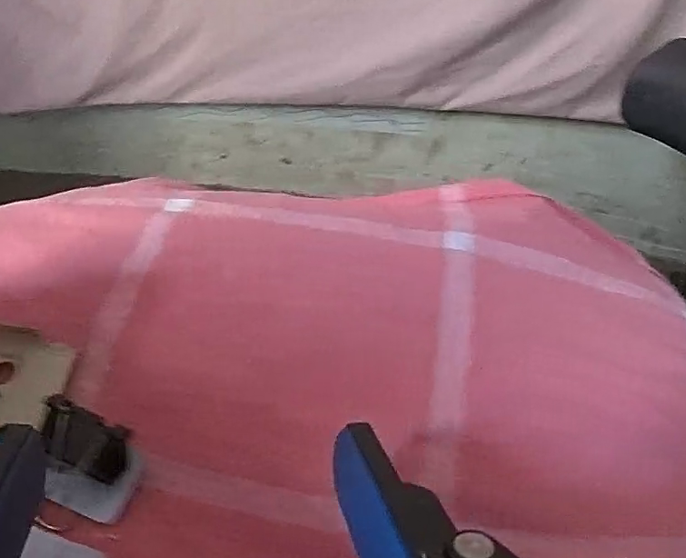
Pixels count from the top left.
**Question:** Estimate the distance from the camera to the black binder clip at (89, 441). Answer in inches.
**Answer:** 4.9 in

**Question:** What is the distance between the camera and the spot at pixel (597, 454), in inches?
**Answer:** 5.4 in

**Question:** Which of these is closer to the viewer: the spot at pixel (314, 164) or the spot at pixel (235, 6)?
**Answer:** the spot at pixel (235, 6)

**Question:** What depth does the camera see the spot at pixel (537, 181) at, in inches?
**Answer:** 43.7 in

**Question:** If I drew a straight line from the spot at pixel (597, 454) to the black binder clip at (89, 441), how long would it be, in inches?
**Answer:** 5.3 in

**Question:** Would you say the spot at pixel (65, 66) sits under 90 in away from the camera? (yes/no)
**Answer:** yes

